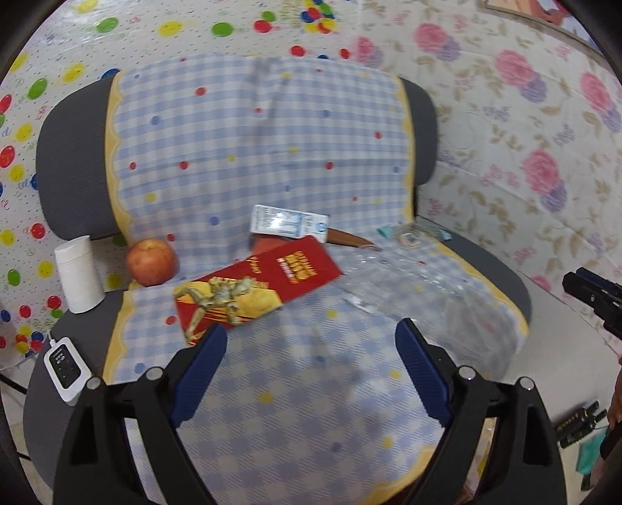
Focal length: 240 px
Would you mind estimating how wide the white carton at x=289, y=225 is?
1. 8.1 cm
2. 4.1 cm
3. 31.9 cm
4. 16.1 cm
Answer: 2
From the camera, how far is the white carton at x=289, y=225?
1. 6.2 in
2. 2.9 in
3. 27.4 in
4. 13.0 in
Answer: 4
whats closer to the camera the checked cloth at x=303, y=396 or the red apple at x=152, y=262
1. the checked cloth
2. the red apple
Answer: 1
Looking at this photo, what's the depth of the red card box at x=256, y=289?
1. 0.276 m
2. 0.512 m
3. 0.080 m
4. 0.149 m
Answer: 1
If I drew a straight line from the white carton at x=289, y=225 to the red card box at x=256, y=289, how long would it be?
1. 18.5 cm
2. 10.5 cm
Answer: 2
